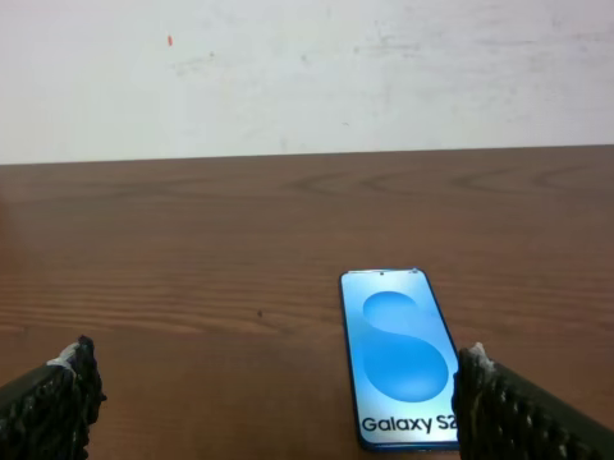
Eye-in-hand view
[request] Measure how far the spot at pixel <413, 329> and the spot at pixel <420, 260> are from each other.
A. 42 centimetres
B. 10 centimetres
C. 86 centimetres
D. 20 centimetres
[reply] B. 10 centimetres
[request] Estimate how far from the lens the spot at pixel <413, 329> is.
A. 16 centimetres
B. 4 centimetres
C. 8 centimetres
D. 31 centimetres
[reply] D. 31 centimetres
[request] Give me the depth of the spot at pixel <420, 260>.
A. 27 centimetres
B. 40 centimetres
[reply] B. 40 centimetres
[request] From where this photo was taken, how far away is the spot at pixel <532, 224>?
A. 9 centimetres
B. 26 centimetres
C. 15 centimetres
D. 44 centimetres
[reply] D. 44 centimetres
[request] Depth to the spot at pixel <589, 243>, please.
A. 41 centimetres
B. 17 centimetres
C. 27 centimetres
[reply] A. 41 centimetres
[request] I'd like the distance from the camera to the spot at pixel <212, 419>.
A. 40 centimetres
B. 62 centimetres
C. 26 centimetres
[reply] C. 26 centimetres
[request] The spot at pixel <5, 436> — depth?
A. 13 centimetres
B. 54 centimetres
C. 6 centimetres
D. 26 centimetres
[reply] C. 6 centimetres
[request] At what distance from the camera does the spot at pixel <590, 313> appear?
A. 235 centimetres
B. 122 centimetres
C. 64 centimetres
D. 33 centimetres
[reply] D. 33 centimetres
